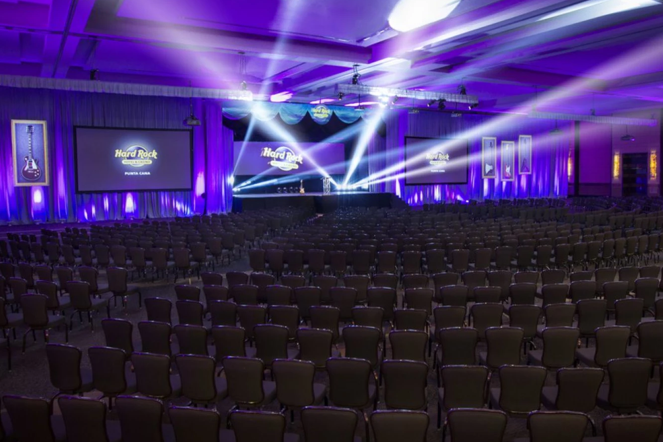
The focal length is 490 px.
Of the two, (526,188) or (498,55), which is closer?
(498,55)

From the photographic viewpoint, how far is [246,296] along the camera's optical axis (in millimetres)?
6786

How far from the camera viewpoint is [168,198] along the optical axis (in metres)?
19.4

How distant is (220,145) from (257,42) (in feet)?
27.3

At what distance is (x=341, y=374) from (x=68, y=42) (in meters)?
10.6

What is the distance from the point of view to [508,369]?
3.94 meters

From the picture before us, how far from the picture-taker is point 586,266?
1008 centimetres

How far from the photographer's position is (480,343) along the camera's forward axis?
19.8ft

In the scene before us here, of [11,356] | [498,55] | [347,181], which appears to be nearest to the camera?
[11,356]

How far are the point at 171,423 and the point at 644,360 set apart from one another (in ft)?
11.9

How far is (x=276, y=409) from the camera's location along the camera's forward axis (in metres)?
4.92

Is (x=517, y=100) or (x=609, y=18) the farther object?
(x=517, y=100)

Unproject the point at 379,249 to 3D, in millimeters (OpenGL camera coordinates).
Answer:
(993, -564, -10052)

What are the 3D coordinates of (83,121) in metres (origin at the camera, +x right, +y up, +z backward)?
(-8.57, 3.50, -17.62)

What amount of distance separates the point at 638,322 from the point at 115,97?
17.7 meters

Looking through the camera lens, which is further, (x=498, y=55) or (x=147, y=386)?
(x=498, y=55)

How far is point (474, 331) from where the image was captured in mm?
4700

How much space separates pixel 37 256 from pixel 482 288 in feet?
30.3

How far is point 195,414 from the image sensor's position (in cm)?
335

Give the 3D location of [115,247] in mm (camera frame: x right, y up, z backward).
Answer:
(-4263, -501, -10150)

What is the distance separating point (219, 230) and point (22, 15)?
624cm

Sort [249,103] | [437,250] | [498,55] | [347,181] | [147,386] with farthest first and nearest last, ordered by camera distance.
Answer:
1. [347,181]
2. [249,103]
3. [498,55]
4. [437,250]
5. [147,386]

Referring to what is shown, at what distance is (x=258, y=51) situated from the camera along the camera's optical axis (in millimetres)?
12416
